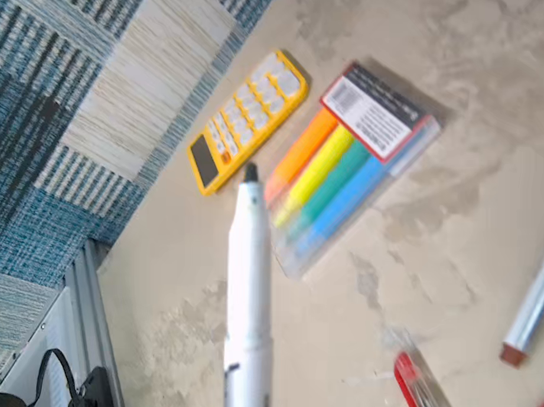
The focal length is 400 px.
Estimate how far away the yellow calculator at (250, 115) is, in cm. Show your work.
Real size ≈ 13.9 cm
Edge pixels: (195, 175), (295, 67)
Size in pixels = √((295 - 195)² + (175 - 67)²) = 147 px
Depth = focal length × real size / size in pixels = 400 × 13.9 / 147 = 37.8 cm
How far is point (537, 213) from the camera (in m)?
0.203
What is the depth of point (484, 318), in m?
0.205
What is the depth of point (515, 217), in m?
0.210
